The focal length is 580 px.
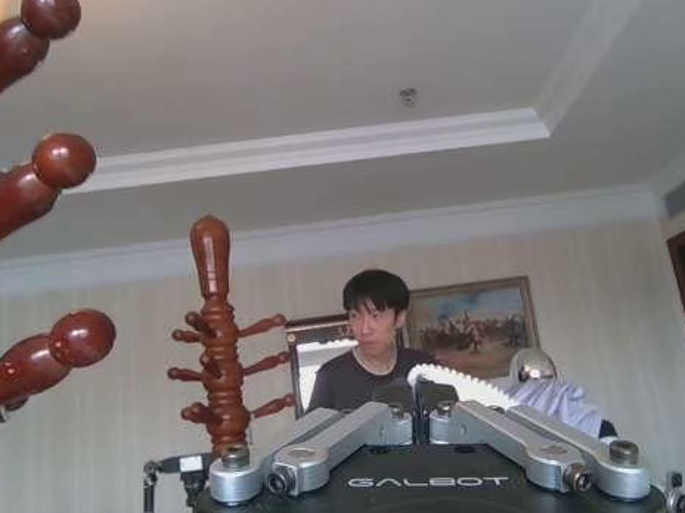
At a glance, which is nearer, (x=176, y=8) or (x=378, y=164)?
(x=176, y=8)

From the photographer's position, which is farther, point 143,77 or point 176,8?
point 143,77

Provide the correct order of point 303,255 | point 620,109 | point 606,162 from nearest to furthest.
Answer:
point 620,109
point 606,162
point 303,255

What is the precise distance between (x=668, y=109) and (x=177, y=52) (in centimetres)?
224.7

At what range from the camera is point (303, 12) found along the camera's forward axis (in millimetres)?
1969

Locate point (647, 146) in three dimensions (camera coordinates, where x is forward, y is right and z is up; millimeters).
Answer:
(3159, 1710, 618)

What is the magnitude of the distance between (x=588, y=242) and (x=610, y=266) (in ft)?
0.675

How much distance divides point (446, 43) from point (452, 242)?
67.88 inches

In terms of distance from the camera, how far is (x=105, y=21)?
192.3cm

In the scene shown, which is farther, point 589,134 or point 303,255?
point 303,255

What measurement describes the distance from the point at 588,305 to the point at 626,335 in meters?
0.296

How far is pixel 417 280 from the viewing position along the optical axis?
3.703 meters

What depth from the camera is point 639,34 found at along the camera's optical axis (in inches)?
81.55

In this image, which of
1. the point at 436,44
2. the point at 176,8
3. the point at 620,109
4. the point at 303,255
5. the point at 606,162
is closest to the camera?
the point at 176,8

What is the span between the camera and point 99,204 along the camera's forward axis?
3062 millimetres

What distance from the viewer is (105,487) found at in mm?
3476

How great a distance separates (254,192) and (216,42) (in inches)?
45.29

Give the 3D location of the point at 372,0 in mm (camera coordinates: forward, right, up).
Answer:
(1943, 103, 855)

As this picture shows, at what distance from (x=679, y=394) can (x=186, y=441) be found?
3.017 metres

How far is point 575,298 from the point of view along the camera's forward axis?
142.65 inches

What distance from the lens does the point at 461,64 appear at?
2.371 m

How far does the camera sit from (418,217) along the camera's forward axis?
380.3cm

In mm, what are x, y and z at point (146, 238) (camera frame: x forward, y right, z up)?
(3649, -1193, 112)
